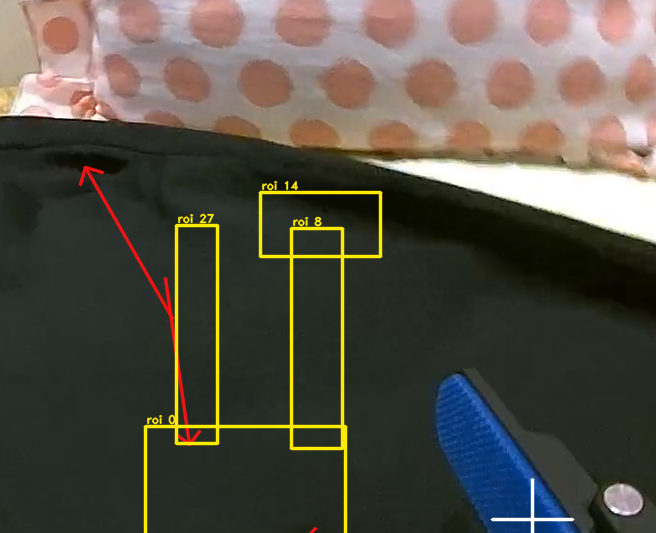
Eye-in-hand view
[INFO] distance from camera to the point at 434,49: 29.0 cm.
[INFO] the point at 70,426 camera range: 19.4 cm.
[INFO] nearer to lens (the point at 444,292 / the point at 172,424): The point at 172,424.
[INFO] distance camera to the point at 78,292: 24.3 cm.
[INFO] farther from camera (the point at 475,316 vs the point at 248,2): The point at 248,2.
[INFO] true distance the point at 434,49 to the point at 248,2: 10.0 cm.
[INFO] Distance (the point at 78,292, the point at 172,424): 8.4 cm.
